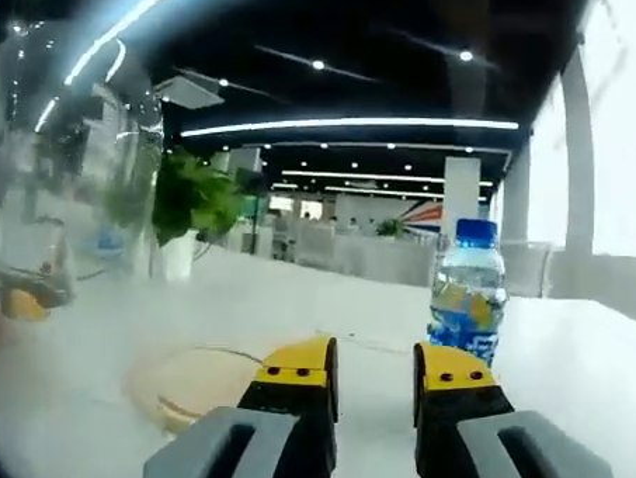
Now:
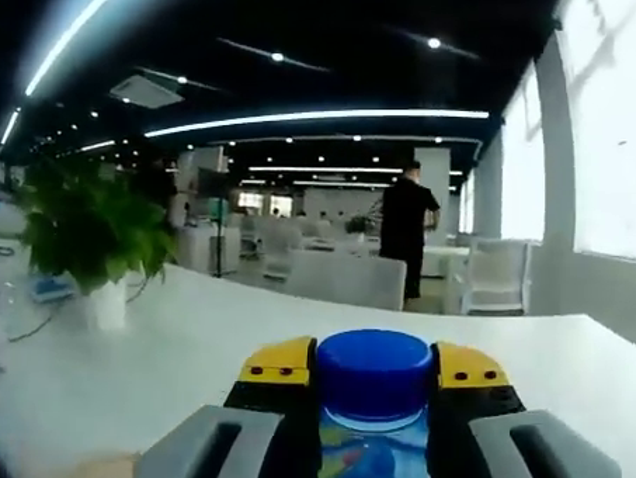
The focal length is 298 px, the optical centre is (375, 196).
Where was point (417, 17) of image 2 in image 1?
[450, 32]
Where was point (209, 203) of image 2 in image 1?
[246, 201]
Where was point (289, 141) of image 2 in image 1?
[324, 146]
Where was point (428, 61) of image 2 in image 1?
[460, 73]
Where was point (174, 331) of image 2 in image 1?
[234, 286]
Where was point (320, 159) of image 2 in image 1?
[354, 166]
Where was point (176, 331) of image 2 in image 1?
[235, 286]
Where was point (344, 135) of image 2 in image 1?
[378, 143]
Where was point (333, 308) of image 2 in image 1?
[370, 285]
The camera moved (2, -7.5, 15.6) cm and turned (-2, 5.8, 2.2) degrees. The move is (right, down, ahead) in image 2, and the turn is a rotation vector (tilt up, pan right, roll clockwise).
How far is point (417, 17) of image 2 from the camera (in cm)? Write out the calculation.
In image 1: (450, 32)
Lens distortion: too large to triangulate
Estimated depth ≈ 244.4 cm
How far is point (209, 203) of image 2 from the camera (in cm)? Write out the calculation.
In image 1: (246, 201)
Lens distortion: too large to triangulate
Estimated depth ≈ 355.5 cm
